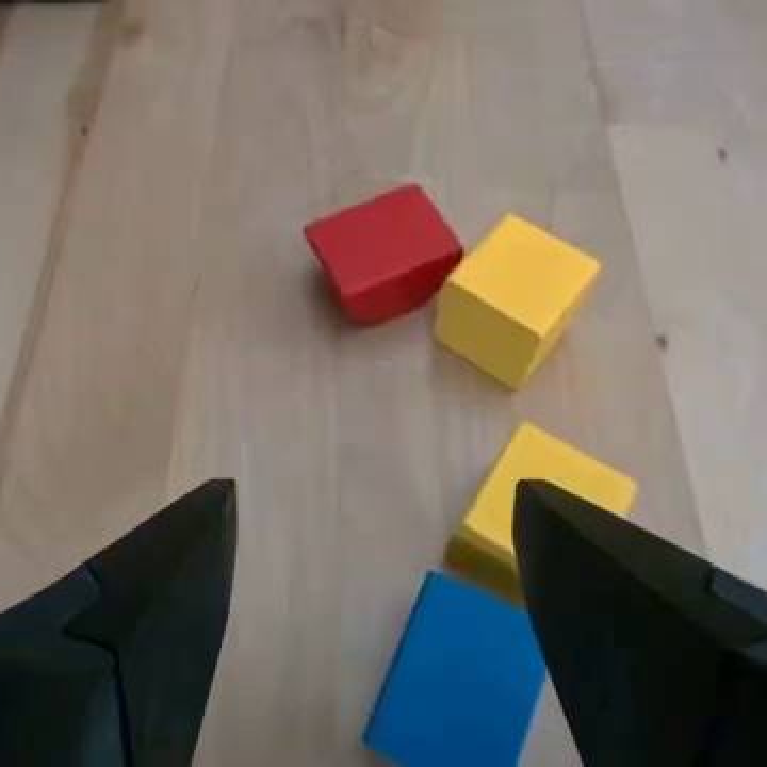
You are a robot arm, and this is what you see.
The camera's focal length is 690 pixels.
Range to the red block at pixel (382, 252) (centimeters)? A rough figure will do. 20 cm
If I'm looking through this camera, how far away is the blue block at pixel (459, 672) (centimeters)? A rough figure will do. 14 cm
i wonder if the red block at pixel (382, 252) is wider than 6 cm Nope
